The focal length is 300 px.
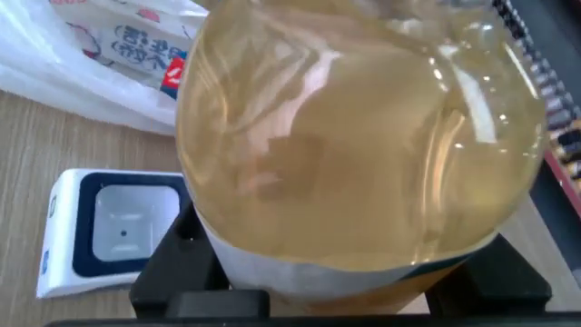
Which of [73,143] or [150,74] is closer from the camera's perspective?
[73,143]

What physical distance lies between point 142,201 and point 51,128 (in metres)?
0.132

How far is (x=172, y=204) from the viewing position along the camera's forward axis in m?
0.272

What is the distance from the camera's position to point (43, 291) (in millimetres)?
226

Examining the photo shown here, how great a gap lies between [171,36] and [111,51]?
0.088 metres

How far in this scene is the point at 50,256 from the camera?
0.732ft

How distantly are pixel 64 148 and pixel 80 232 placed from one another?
11.5 cm

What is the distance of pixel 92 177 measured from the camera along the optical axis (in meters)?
0.247

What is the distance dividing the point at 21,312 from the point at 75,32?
0.298m

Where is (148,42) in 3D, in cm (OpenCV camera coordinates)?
(-19.1, -16.4, 40.3)

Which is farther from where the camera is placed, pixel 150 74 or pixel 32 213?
pixel 150 74

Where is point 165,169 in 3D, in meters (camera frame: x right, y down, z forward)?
(-0.145, 0.008, 0.350)

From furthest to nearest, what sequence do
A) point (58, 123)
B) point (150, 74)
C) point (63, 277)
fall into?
point (150, 74) → point (58, 123) → point (63, 277)

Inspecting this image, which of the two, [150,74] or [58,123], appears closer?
[58,123]

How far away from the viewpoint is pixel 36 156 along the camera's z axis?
10.87 inches

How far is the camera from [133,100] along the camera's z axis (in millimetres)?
297

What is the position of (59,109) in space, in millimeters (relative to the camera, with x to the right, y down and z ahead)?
(-238, -55, 306)

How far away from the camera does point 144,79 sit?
376mm

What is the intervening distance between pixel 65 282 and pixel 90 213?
0.169 feet

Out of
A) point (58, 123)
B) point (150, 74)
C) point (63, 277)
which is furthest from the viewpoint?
point (150, 74)

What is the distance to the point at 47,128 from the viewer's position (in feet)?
0.959

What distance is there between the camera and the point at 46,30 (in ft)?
0.824

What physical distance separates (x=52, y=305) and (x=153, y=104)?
0.639 feet
